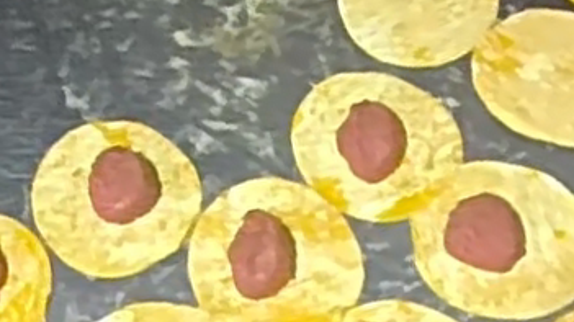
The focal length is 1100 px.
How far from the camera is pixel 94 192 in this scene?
0.536 metres

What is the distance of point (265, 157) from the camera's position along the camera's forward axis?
1.854ft

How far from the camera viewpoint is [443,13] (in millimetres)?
607

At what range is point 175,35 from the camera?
59.4 cm

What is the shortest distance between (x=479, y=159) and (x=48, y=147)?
0.726ft

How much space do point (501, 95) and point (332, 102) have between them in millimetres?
87

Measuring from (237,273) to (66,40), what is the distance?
168mm

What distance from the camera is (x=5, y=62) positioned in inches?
22.99

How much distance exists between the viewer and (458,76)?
23.16 inches

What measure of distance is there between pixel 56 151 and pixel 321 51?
15.2 centimetres

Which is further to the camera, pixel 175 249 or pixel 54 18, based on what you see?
pixel 54 18

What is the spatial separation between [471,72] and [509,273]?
0.114 metres

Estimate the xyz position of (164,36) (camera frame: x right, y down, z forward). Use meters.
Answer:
(-0.067, -0.068, 0.594)

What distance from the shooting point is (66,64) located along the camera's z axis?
0.584m

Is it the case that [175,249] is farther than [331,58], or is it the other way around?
[331,58]

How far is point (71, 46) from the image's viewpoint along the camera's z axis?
58.9 centimetres

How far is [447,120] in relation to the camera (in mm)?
574

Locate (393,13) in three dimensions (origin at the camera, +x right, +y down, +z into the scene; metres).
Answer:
(0.058, -0.081, 0.606)

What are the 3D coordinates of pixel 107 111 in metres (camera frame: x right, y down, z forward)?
(-0.095, -0.026, 0.574)

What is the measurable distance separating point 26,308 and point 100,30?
0.528 ft
